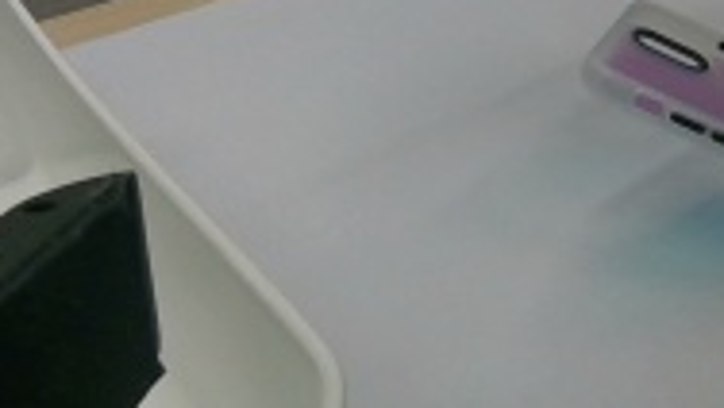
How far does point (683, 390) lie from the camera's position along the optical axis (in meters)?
0.230

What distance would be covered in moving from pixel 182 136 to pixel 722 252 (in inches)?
8.77

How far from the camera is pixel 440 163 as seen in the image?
333mm

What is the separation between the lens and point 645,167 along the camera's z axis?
1.045ft

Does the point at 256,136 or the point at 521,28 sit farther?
the point at 521,28

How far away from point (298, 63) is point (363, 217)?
0.131 m

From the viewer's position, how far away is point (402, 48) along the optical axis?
1.371 feet

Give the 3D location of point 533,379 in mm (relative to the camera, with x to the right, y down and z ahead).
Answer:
(50, 50, 240)

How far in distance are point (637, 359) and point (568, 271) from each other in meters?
0.043

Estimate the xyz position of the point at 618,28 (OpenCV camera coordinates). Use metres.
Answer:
(0.089, -0.061, 0.277)

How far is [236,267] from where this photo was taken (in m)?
0.147

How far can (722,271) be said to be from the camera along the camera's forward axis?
0.876 feet

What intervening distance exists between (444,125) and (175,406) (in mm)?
166

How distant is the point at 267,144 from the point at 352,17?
128mm

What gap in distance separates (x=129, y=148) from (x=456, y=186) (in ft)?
0.531

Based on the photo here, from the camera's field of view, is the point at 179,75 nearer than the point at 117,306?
No

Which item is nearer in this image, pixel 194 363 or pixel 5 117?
pixel 194 363

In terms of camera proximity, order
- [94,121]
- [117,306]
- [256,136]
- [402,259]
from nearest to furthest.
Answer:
[117,306]
[94,121]
[402,259]
[256,136]

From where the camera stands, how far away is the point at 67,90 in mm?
219

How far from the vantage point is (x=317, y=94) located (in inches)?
15.27

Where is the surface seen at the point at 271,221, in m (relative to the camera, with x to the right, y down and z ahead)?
(-0.032, 0.006, 0.312)

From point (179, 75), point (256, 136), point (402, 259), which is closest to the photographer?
point (402, 259)

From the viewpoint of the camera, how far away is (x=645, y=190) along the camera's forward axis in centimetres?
30.7
